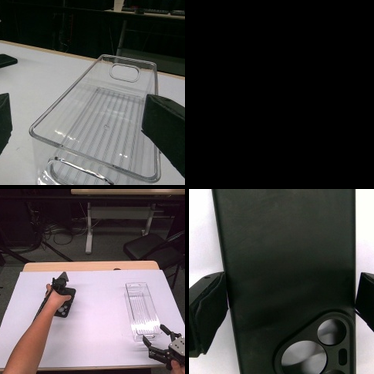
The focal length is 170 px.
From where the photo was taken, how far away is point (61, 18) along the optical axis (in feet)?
6.525

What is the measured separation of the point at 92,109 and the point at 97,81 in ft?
0.270

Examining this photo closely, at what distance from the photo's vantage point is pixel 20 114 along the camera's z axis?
0.855 feet

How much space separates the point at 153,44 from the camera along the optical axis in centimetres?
185.6

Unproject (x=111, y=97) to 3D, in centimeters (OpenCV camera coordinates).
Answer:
(3.5, 0.9, 34.7)

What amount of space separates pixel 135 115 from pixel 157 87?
8.7cm

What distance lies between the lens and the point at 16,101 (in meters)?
0.292

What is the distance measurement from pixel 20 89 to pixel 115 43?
1722 mm

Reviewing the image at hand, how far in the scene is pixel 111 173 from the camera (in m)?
0.124

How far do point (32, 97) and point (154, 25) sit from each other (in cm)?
175.9

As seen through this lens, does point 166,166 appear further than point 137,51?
No

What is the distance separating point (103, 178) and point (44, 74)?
1.067 feet

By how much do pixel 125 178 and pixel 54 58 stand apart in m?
0.458

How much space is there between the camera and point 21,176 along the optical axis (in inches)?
6.82

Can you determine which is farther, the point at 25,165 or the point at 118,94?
the point at 118,94

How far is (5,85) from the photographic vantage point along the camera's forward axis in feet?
1.099

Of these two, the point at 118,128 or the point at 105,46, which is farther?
the point at 105,46

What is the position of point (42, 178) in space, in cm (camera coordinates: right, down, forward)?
(-4.8, 8.5, 16.1)

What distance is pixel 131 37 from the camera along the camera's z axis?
1858 mm

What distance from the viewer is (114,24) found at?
1823 millimetres

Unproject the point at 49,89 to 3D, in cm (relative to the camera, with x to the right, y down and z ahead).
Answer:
(-8.9, -0.6, 34.5)

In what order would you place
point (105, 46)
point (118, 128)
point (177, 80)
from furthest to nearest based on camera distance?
point (105, 46), point (177, 80), point (118, 128)

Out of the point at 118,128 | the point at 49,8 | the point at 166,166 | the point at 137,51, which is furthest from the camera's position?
the point at 137,51
